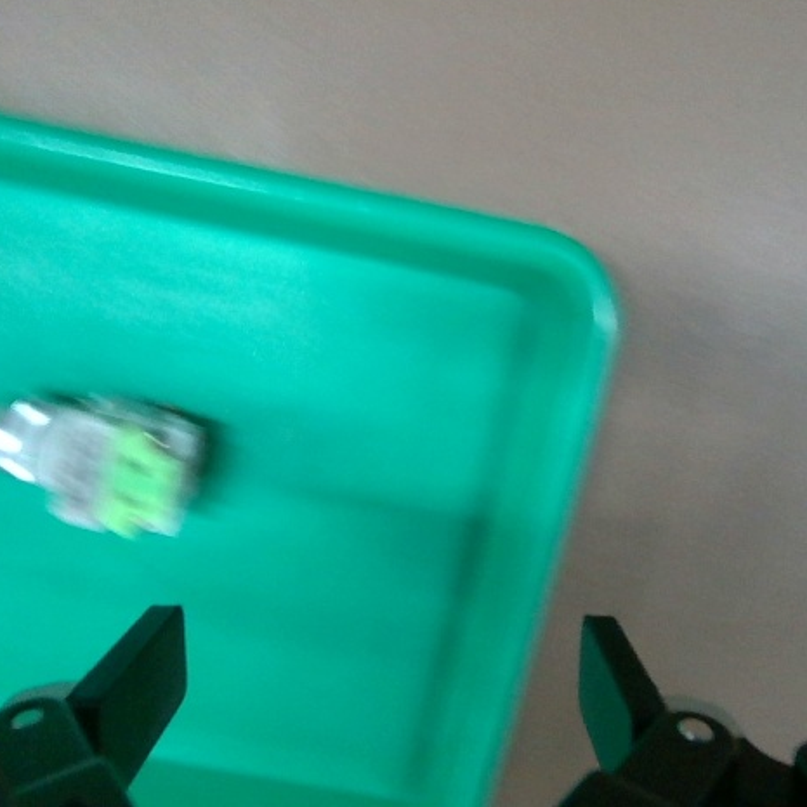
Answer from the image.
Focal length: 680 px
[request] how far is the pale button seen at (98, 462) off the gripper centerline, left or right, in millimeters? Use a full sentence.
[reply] I need to move sideways to line up with the pale button seen at (98, 462), and the move is 91 mm left.
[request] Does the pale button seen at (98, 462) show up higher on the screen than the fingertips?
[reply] Yes.
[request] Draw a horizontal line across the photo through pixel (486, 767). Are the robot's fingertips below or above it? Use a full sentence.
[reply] In the photo, the robot's fingertips are above pixel (486, 767).
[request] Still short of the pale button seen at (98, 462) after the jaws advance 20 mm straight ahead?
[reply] yes
